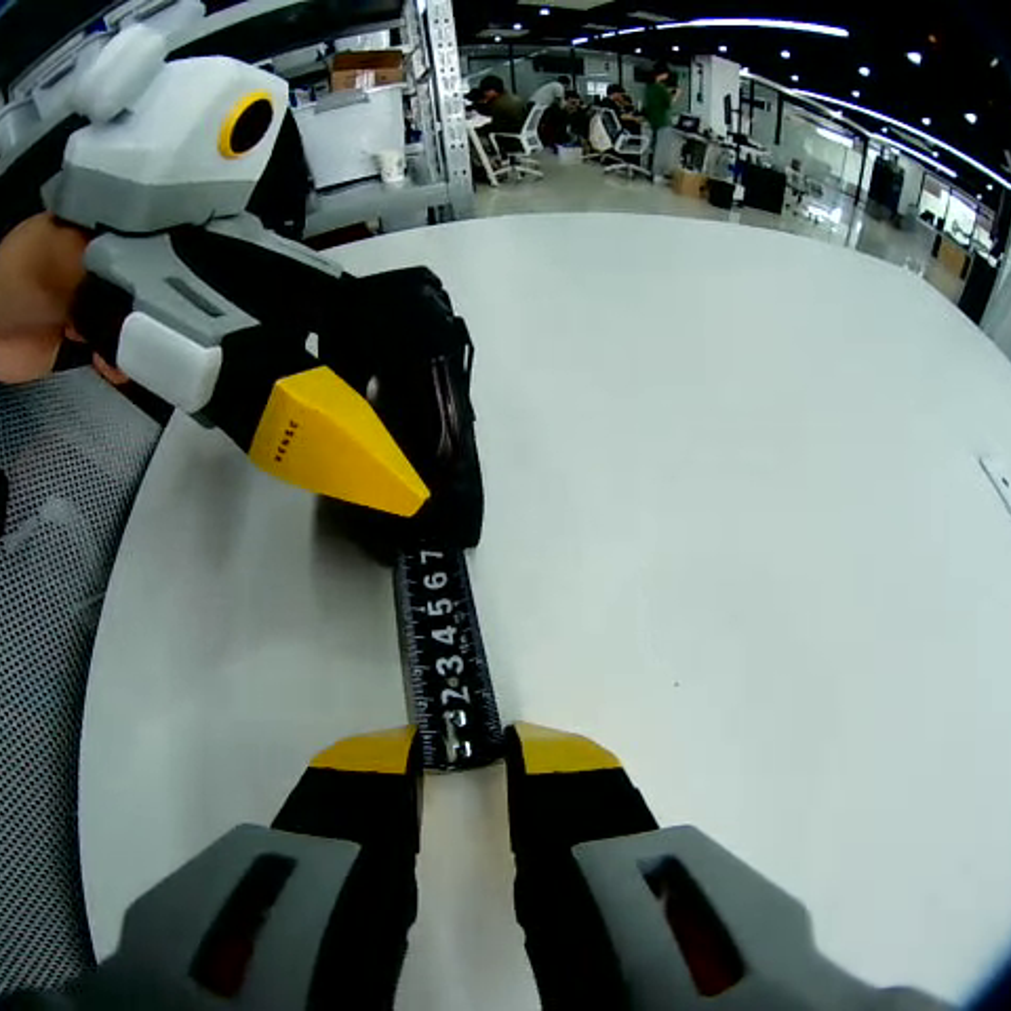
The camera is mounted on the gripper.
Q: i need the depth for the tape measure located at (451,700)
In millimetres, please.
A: Roughly 116 millimetres.
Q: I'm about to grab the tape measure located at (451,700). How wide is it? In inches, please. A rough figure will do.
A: Roughly 1 inch.
